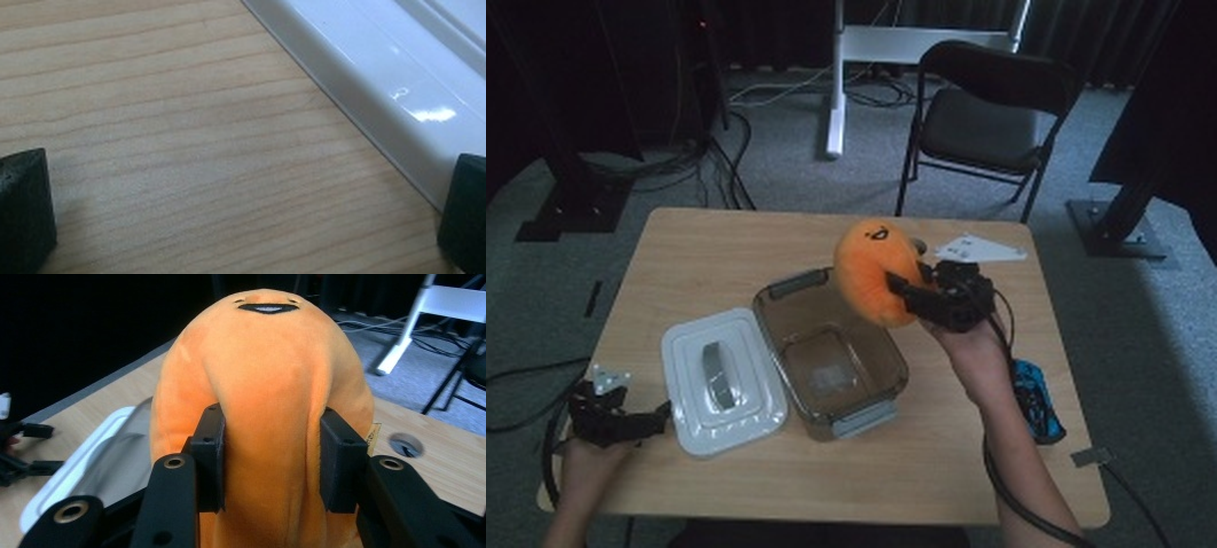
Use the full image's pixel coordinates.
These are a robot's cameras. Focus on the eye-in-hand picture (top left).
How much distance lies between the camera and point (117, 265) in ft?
0.300

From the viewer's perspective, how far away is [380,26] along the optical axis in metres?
0.123

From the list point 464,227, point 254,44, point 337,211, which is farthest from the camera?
point 254,44

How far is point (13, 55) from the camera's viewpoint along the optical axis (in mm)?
117

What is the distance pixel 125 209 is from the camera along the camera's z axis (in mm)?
98

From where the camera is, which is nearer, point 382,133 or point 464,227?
point 464,227

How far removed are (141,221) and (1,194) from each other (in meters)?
0.038

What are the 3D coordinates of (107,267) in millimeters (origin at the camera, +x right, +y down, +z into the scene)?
(-33, 31, 91)

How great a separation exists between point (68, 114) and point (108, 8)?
0.041m

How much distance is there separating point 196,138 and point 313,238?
0.040 metres

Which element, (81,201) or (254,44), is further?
(254,44)

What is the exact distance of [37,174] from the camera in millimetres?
75

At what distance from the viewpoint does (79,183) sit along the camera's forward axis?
10.0cm

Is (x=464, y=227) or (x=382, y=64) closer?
(x=464, y=227)

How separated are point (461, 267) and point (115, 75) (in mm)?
101

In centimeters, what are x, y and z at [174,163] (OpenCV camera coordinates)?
(-1.8, 0.7, 10.5)

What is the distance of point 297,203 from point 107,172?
50 mm

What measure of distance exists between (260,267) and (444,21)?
0.323ft

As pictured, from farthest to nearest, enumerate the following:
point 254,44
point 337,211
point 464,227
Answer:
point 254,44, point 337,211, point 464,227

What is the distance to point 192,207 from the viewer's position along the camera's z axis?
100 millimetres

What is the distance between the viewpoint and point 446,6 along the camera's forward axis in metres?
0.136

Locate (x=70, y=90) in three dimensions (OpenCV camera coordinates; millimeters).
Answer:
(-50, -14, 113)

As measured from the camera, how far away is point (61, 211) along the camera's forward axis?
0.316ft
